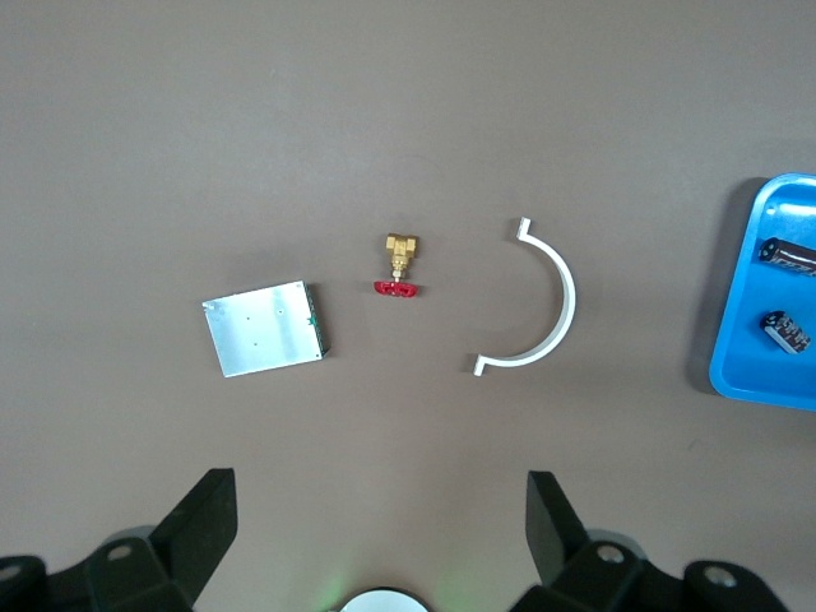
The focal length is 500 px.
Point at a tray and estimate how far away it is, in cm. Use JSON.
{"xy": [752, 370], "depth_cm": 60.6}
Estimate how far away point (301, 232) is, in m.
0.613
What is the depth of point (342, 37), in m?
0.567
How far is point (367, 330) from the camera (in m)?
0.633
